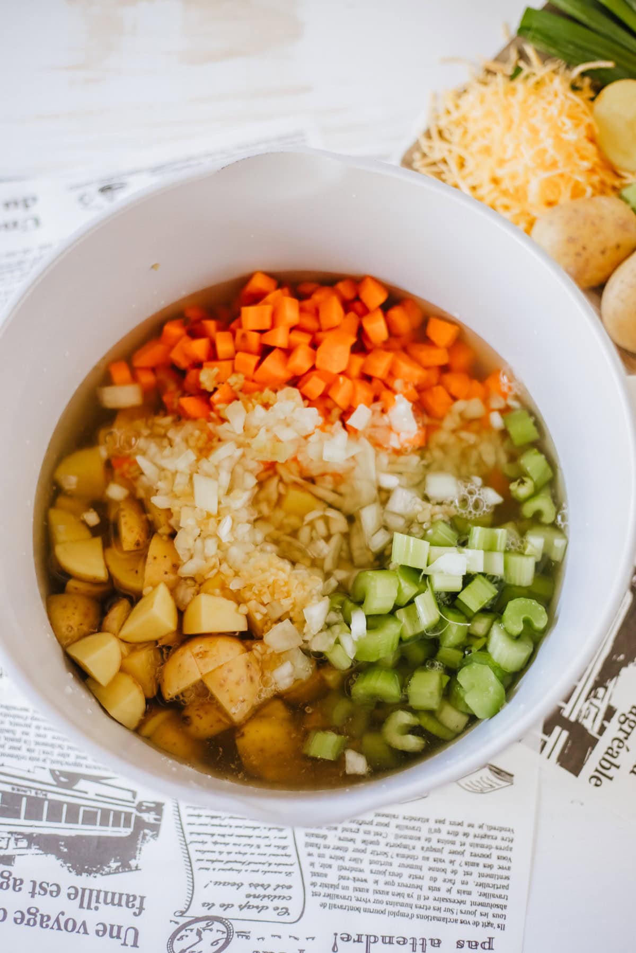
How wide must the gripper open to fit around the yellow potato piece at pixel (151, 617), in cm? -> Maybe 1.9cm.
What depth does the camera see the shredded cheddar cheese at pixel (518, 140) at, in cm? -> I'd estimate 41.8cm.
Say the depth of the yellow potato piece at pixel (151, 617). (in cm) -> 35.2cm or so.
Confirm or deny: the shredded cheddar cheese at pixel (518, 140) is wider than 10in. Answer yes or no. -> no
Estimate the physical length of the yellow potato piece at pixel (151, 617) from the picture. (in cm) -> Probably 2.9cm.
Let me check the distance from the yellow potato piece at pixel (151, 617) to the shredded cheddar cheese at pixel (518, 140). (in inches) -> It's about 12.1in.
